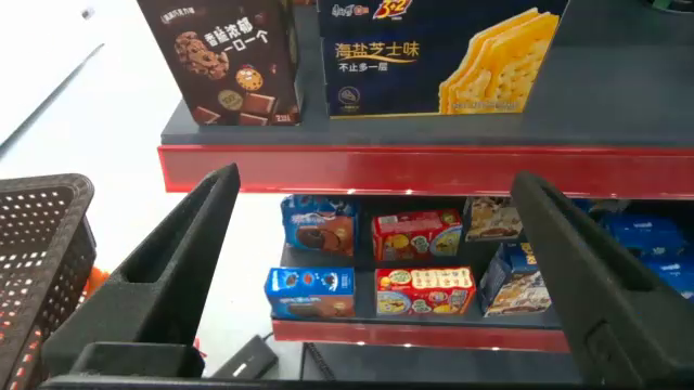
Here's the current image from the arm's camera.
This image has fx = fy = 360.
[INFO] pixel [573, 105] range from camera: 289 millimeters
[INFO] true distance pixel [418, 205] to pixel [573, 105]: 351 millimeters
[INFO] camera range to pixel [203, 137]: 288 millimeters
[INFO] distance camera to pixel [457, 280]: 527 millimeters
